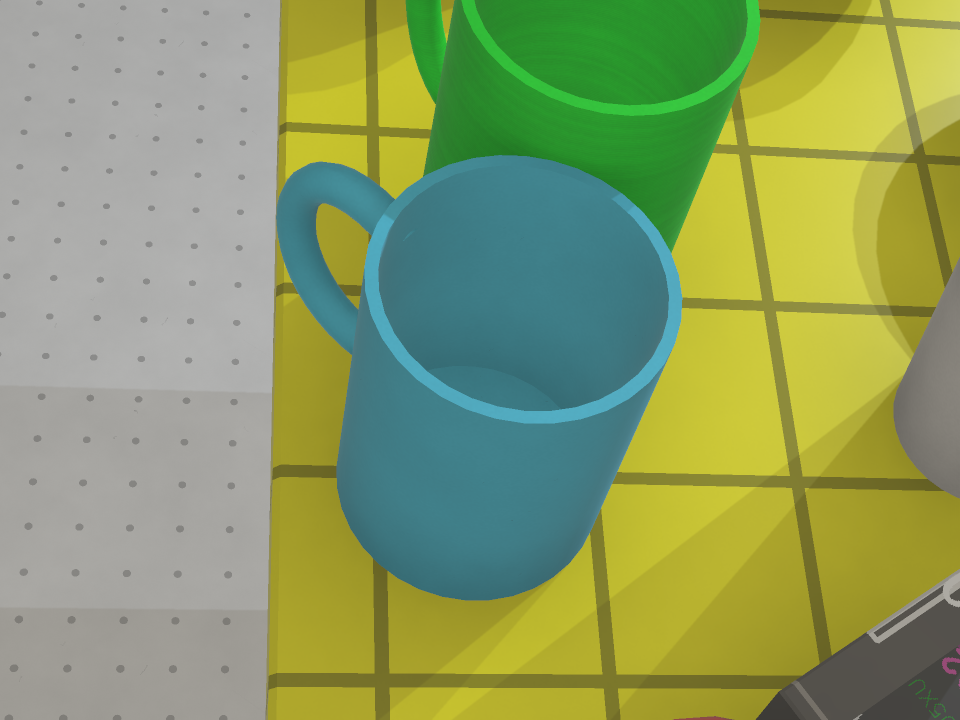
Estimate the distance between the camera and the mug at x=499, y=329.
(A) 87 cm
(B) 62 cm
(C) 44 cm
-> (C) 44 cm
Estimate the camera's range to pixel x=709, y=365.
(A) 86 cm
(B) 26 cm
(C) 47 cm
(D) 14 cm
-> (C) 47 cm
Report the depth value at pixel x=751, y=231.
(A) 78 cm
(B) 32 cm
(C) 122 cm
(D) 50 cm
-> (D) 50 cm
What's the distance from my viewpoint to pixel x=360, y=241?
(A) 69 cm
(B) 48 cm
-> (B) 48 cm
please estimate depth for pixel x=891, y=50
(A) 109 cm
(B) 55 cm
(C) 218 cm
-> (B) 55 cm
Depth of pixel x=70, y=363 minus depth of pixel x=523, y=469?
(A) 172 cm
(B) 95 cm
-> (B) 95 cm
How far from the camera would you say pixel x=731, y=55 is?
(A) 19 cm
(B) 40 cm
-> (B) 40 cm
